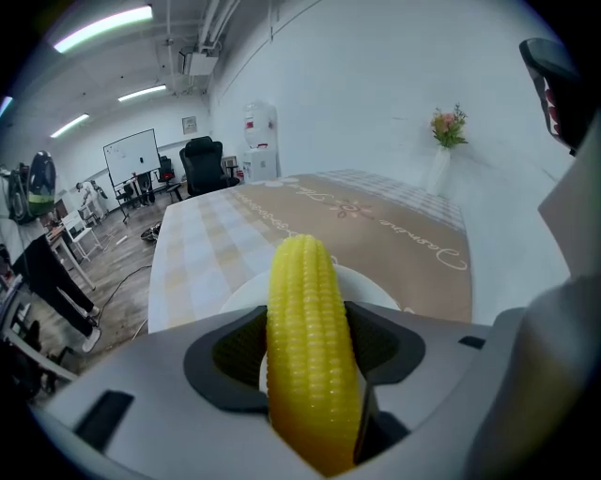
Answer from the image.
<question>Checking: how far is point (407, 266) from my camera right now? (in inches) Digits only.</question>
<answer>6.1</answer>
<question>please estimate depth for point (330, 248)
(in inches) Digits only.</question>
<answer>7.3</answer>
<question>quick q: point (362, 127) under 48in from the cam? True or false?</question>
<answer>true</answer>
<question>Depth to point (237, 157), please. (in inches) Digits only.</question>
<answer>94.2</answer>
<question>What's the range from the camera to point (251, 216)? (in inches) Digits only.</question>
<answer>10.2</answer>
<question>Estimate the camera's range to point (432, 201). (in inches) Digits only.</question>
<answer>15.6</answer>
